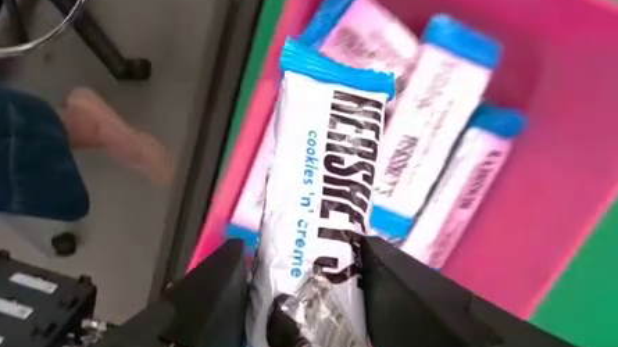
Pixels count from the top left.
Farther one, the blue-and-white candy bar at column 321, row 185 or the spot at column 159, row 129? spot at column 159, row 129
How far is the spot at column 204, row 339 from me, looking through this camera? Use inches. 2.3
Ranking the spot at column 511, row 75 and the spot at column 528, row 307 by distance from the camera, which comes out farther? spot at column 511, row 75
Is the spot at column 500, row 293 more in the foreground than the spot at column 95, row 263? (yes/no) yes
